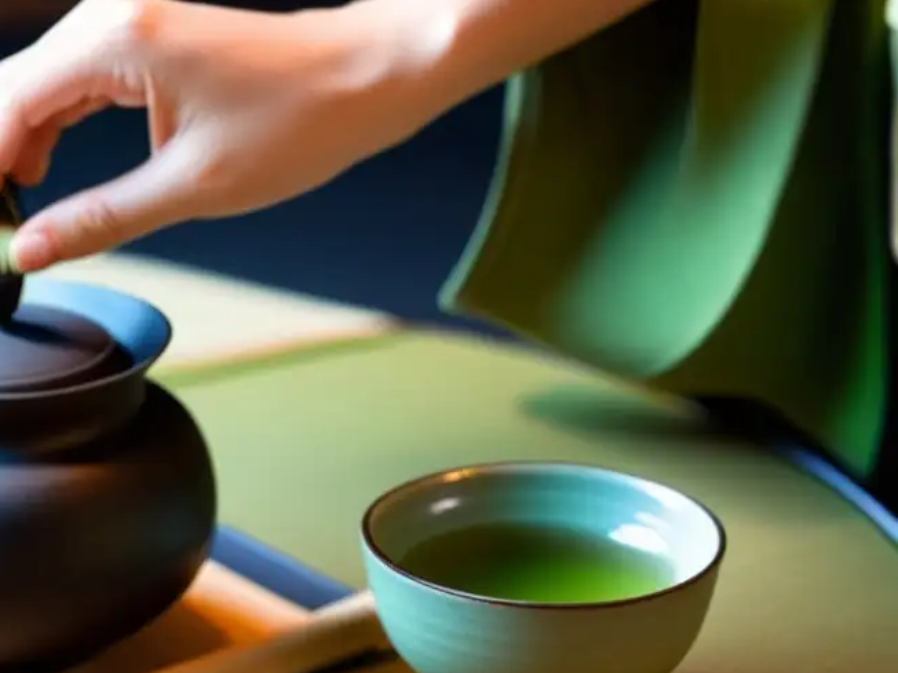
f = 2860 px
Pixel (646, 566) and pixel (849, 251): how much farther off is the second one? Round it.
~25 cm
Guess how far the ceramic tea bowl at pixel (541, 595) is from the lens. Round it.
~100 cm
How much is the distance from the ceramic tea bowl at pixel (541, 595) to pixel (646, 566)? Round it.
~4 cm
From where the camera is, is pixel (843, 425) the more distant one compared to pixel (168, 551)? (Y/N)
Y
